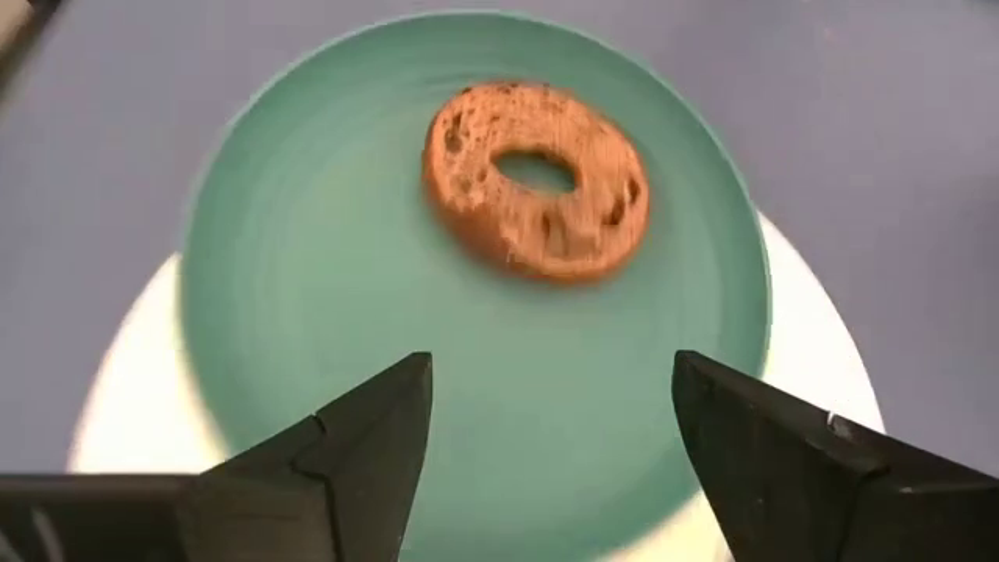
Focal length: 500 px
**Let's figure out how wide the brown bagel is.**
around 108 millimeters

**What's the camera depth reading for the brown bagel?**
around 239 millimeters

